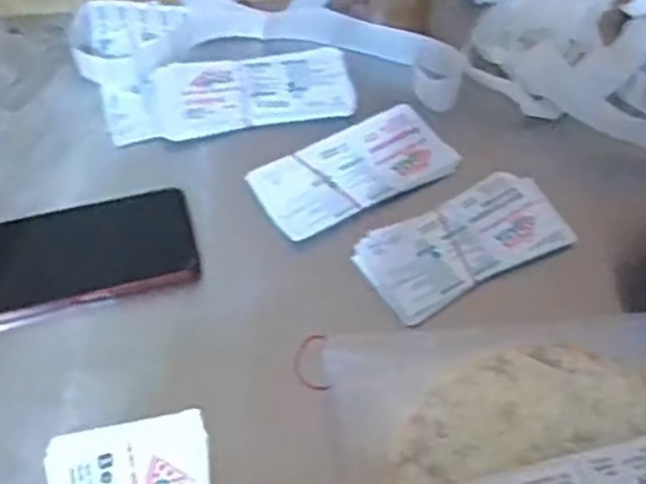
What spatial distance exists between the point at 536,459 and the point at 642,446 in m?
0.06

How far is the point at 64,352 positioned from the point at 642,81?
0.50 metres

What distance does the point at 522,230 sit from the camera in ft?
1.97

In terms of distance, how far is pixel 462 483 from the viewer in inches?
17.60

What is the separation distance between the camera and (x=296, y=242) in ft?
1.94

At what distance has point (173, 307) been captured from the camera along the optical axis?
562 mm

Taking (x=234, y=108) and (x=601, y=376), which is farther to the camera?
(x=234, y=108)

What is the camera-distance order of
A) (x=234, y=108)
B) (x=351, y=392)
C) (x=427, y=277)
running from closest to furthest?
(x=351, y=392) → (x=427, y=277) → (x=234, y=108)

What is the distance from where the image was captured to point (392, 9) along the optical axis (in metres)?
0.66

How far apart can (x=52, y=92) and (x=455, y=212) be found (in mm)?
341

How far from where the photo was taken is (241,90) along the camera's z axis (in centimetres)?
66.2

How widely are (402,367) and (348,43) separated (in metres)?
0.32

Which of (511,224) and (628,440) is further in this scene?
(511,224)

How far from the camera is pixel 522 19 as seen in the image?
676mm

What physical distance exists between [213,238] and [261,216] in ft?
0.13

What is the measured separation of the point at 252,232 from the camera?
0.59m

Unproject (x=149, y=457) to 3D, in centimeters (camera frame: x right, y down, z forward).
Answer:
(-7.7, 9.6, 35.7)

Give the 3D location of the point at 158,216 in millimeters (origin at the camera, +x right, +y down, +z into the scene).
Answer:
(-122, -19, 599)

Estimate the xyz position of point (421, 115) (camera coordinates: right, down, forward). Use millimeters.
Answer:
(82, -107, 678)

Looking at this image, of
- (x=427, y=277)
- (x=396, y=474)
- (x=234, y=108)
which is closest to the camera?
(x=396, y=474)

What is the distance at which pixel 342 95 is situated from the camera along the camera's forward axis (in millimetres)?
663

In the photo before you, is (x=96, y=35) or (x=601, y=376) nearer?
(x=601, y=376)

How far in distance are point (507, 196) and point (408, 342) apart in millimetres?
163
